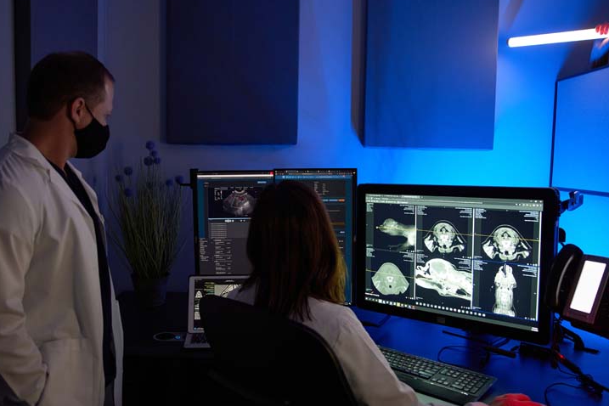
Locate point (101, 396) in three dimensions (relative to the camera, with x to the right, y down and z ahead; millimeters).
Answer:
(-586, 558, 1587)

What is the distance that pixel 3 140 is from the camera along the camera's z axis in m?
1.79

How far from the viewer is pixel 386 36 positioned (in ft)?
8.32

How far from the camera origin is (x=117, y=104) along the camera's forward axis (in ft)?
8.11

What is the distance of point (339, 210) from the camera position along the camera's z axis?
221 centimetres

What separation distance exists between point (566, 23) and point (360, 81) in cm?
96

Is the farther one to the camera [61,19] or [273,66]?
[273,66]

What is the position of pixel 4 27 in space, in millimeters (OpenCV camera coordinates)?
(-965, -564, 1786)

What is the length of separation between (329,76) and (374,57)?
0.22 meters

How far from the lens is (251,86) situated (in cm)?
249

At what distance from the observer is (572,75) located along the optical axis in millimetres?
2517

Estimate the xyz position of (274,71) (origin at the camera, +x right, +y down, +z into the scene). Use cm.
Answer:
(-13, -58, 250)

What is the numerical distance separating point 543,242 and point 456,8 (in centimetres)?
127

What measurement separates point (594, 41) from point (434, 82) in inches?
28.4

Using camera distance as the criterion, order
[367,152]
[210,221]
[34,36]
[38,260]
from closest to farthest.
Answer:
[38,260], [34,36], [210,221], [367,152]

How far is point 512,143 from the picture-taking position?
8.57 feet

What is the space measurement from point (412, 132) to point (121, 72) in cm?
133

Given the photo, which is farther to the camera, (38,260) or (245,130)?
(245,130)

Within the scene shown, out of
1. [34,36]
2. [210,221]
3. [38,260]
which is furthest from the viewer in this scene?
[210,221]

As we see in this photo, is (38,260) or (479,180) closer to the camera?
(38,260)

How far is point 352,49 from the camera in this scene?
102 inches

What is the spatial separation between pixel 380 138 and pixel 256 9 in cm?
79

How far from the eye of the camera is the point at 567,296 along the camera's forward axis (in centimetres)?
155
